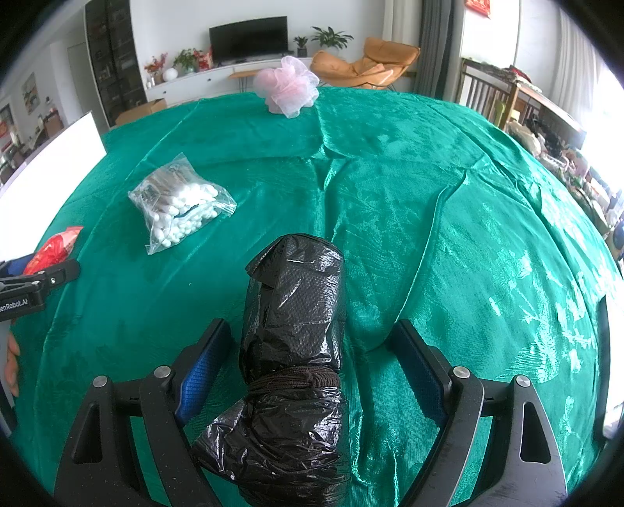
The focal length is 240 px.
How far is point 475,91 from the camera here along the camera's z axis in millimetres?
1348

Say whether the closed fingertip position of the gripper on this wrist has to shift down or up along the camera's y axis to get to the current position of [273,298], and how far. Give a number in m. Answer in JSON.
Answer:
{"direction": "up", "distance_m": 0.022}

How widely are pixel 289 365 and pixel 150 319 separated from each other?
0.100 meters

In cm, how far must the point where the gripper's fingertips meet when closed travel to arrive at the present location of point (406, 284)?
6.1

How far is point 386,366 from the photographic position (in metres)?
0.106

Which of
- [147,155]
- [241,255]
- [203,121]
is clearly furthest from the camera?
[203,121]

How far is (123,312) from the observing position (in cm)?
12.3

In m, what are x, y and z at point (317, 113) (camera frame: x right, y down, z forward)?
(0.012, -0.219, 0.314)

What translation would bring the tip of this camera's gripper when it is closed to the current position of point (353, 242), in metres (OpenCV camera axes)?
(0.028, -0.047, 0.026)

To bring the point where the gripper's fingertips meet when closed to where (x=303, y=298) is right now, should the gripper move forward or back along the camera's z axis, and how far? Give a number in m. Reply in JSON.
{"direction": "back", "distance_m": 0.041}

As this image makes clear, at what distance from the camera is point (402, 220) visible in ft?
0.550

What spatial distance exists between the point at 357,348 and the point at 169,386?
0.087 metres

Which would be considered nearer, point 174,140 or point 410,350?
point 410,350

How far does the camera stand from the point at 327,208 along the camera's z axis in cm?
17.6

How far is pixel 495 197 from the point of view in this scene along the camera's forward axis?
193 millimetres

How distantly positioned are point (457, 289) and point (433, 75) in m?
2.584

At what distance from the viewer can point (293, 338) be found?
8.1 cm

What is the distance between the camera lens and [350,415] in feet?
0.302

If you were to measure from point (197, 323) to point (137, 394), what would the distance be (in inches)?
2.55

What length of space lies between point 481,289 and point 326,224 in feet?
0.386

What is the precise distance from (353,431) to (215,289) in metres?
0.108

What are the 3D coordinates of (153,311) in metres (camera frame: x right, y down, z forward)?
(-0.097, 0.033, 0.125)

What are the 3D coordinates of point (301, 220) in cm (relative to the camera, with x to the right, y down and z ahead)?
(-0.5, -2.8, 16.9)

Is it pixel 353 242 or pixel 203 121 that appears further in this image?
pixel 203 121

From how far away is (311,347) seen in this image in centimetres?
8.0

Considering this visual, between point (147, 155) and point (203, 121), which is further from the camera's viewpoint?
point (203, 121)

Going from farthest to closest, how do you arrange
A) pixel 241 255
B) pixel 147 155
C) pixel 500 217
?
1. pixel 147 155
2. pixel 500 217
3. pixel 241 255
